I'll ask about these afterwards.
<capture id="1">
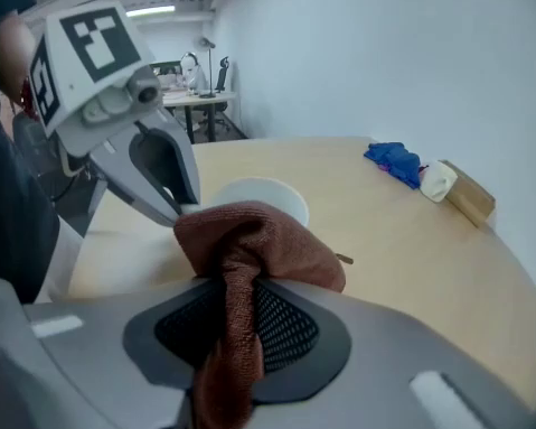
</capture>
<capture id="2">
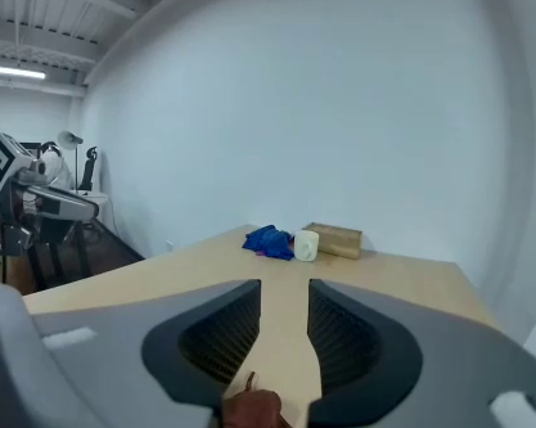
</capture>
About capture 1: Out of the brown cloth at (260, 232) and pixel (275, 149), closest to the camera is the brown cloth at (260, 232).
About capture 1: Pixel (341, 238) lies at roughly 27.2 cm from the camera.
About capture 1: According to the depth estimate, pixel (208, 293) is 8.3 cm from the camera.
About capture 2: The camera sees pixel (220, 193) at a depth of 114.2 cm.
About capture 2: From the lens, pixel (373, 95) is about 60.0 cm away.
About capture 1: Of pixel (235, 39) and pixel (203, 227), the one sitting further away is pixel (235, 39).
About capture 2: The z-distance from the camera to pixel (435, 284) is 51.0 cm.
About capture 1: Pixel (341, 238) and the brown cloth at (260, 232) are 21.5 cm apart.
